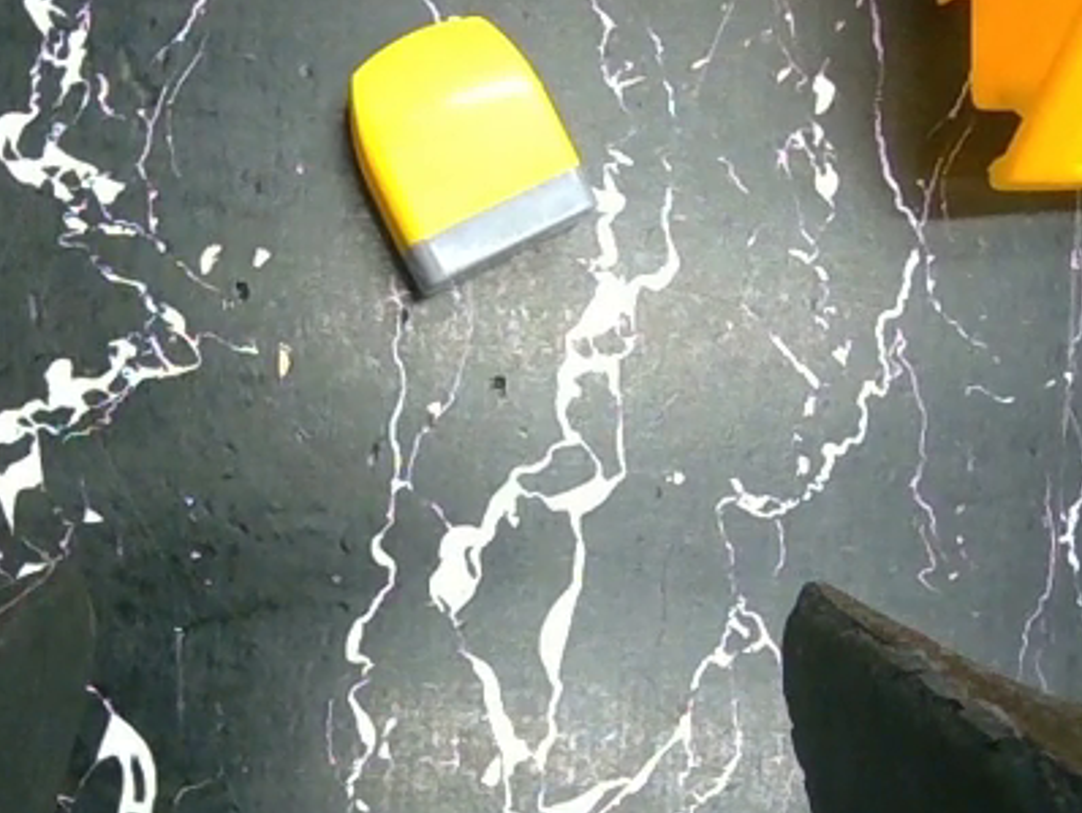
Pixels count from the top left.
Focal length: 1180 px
**Estimate the small yellow block's real width, not how big it looks in the image. I need it in centimeters.**
about 4.3 cm

**What's the distance from my viewpoint to the small yellow block in centimeters?**
about 25.6 cm

